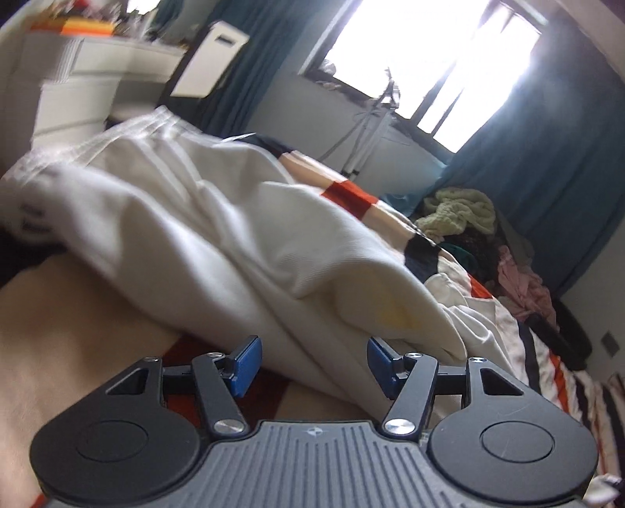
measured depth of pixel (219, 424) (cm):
6.1
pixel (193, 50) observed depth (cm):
86.1
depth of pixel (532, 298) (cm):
134.1
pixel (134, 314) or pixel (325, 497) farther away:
pixel (134, 314)
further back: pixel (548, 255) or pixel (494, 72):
pixel (548, 255)
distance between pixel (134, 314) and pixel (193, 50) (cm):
122.3
